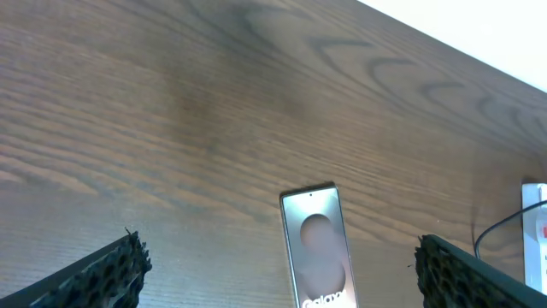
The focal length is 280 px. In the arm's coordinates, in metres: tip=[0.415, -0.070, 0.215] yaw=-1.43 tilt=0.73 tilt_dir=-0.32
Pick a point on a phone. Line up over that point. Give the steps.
Phone: pixel (320, 260)
Where the gripper would land: (197, 221)
Gap right in the image ≈ 0.147 m
Gap up in the image ≈ -0.048 m
Image right, in the arm's axes = (cos(yaw), sin(yaw)) = (cos(-1.43), sin(-1.43)) = (0.140, -0.990)
Image up, in the arm's axes = (-sin(yaw), cos(yaw)) = (0.990, 0.140)
Move = gap right * image right + gap up * image up = 0.147 * (0.140, -0.990) + (-0.048) * (0.990, 0.140) = (-0.027, -0.152) m
New position = tip + move = (0.415, -0.070) + (-0.027, -0.152) = (0.388, -0.222) m
Length of the move = sqrt((-0.027)^2 + (-0.152)^2) = 0.154 m
Lined up before moving (within 0.02 m)? 0.154 >= 0.02, so no
